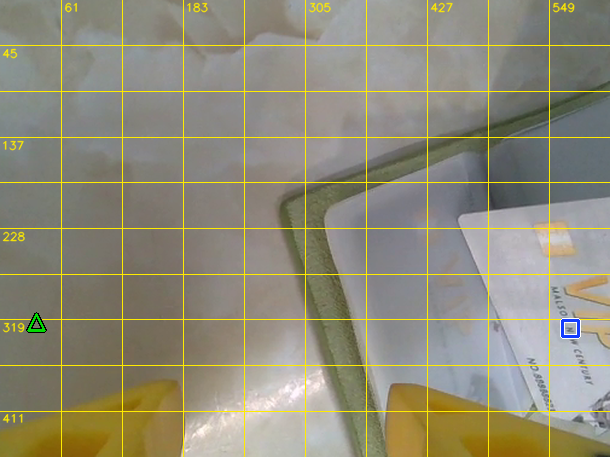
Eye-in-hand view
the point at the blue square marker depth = 6 in
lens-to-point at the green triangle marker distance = 4 in
